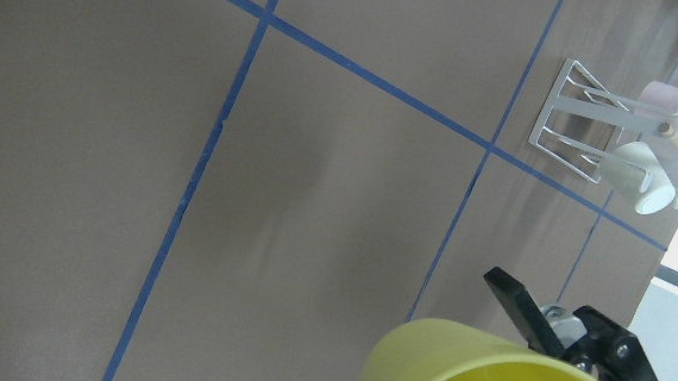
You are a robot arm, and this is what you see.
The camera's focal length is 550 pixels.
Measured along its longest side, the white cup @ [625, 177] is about 10.3 cm.
